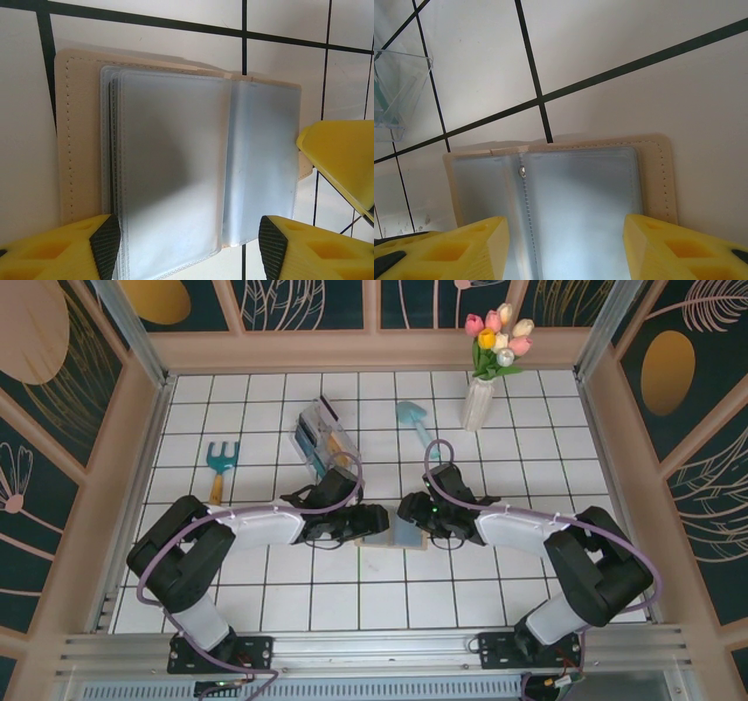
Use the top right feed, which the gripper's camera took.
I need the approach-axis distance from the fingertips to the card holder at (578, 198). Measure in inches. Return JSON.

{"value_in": 0.8}

